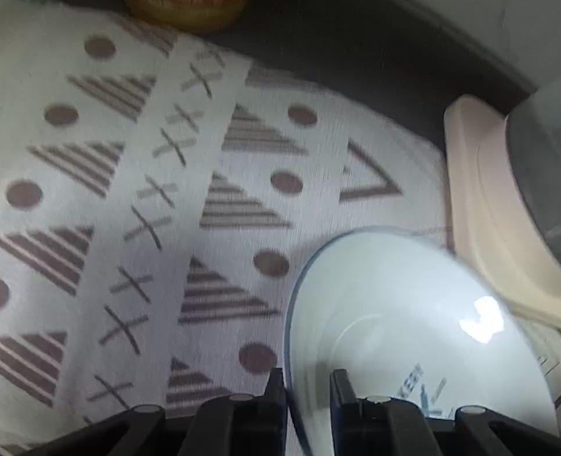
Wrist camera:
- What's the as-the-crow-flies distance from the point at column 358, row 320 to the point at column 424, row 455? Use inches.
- 5.0 inches
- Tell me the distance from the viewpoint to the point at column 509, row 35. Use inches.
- 11.6 inches
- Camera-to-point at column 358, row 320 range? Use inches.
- 7.7 inches
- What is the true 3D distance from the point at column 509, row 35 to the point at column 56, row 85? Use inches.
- 12.9 inches
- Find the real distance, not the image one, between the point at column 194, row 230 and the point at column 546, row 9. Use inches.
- 12.1 inches
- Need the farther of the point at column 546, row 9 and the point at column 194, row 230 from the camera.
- The point at column 546, row 9
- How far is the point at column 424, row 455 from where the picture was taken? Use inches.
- 2.8 inches
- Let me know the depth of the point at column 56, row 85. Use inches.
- 7.5 inches
